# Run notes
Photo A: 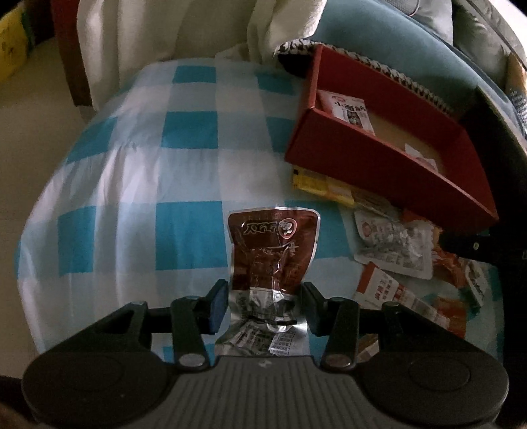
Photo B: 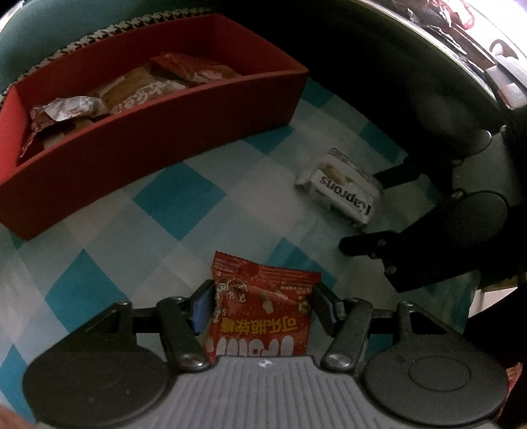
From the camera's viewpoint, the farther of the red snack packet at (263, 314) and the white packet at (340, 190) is the white packet.
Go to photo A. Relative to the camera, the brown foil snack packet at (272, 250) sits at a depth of 140 mm.
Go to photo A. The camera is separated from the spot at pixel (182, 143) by 222 mm.
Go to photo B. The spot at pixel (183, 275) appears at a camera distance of 160 mm.
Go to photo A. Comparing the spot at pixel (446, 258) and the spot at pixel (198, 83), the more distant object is the spot at pixel (198, 83).
